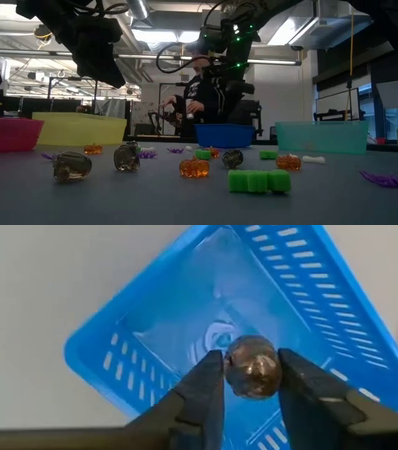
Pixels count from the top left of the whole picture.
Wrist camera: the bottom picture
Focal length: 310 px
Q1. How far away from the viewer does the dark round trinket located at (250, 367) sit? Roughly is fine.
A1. I'd estimate 9 cm.

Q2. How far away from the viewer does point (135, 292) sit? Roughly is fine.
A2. I'd estimate 11 cm.

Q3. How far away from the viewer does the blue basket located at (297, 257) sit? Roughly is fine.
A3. I'd estimate 15 cm.

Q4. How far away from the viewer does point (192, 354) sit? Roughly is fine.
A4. I'd estimate 19 cm.

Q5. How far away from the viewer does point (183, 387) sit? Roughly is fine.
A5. I'd estimate 8 cm.

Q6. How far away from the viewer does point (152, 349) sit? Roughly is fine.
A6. I'd estimate 18 cm.

